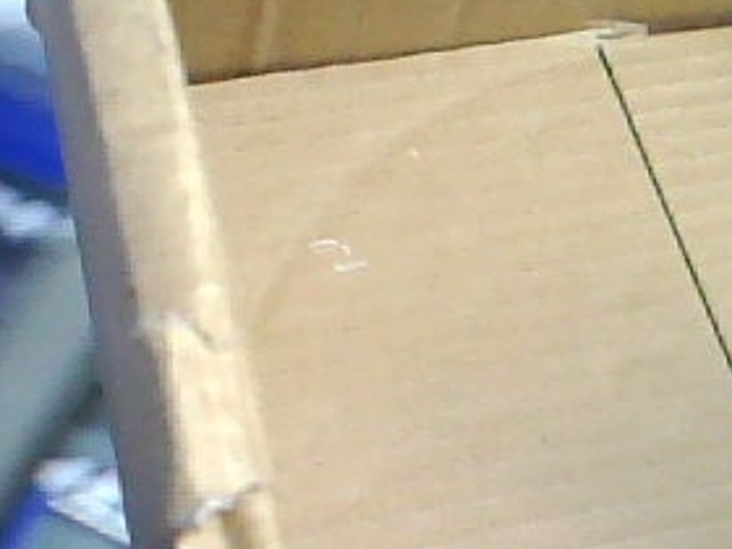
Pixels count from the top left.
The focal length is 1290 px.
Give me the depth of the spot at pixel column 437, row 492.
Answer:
0.300 meters
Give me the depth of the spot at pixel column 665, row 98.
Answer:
0.364 meters
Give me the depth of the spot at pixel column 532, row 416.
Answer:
0.314 meters
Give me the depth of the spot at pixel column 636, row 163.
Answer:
0.352 meters
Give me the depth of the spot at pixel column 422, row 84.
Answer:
0.350 meters
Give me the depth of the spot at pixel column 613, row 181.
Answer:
0.348 meters
